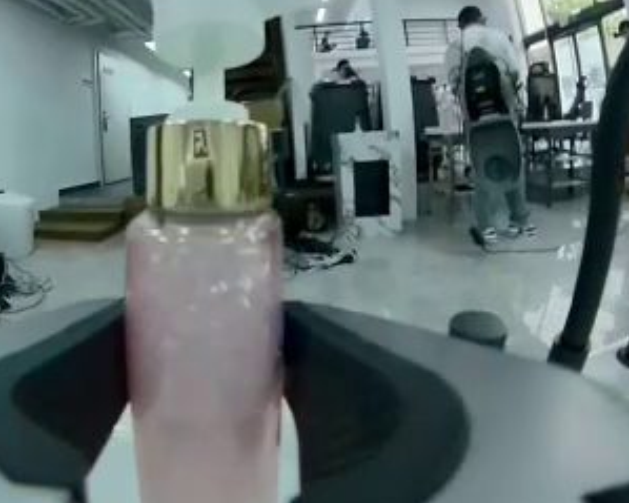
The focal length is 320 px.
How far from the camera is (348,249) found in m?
2.409

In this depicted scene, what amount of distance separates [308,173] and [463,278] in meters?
1.814

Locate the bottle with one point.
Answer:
(205, 384)

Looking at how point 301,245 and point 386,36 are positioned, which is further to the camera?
point 386,36

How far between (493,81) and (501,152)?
0.455 meters

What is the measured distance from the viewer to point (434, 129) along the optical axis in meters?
2.960

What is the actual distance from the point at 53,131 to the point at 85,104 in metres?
0.776

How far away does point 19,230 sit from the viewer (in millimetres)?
1825

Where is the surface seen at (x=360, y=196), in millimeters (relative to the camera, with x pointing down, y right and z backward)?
(-411, 365, -2512)

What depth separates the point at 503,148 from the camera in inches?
77.40

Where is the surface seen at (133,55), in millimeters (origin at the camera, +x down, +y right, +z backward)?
(-3217, -2974, -3996)

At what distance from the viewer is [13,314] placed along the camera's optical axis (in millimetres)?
1215

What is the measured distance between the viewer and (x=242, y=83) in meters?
3.968

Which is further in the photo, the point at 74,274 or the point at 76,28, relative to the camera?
the point at 76,28

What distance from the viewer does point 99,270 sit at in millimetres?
1905

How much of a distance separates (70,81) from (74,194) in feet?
4.934

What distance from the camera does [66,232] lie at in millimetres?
2377

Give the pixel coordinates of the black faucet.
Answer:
(600, 177)
